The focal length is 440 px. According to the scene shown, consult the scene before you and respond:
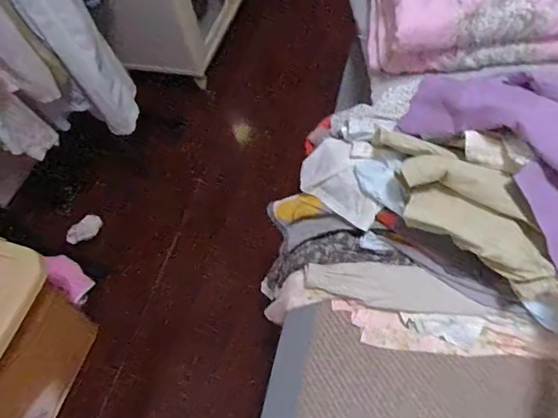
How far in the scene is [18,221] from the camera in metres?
1.42

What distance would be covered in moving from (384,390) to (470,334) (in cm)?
15.9

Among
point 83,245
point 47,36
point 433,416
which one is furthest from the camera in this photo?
point 83,245

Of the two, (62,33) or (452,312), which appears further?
(62,33)

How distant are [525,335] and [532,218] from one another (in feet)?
0.70

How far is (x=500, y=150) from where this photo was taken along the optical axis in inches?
22.10

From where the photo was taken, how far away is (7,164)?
1.24 meters

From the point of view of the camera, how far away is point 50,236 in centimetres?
148.1

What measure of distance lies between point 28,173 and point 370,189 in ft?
3.43

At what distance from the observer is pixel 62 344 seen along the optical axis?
118.7 centimetres

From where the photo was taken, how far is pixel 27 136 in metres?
1.16

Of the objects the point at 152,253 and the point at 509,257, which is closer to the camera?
the point at 509,257

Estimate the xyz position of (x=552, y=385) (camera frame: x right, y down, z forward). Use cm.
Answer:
(40.5, 26.1, 61.3)

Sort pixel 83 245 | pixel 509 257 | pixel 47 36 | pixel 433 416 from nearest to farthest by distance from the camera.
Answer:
pixel 509 257, pixel 433 416, pixel 47 36, pixel 83 245

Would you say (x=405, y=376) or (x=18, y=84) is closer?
(x=405, y=376)

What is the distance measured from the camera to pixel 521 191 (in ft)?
1.81

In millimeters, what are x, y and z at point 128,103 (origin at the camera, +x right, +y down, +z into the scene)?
(-394, -280, 1229)

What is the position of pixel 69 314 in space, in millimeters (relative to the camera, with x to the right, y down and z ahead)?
(-530, 273, 1204)

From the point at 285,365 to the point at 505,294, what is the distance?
0.36 meters

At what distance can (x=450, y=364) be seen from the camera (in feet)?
2.20

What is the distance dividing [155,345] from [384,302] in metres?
0.83

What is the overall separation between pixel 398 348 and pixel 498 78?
43.5 cm

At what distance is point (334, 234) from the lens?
0.75 metres
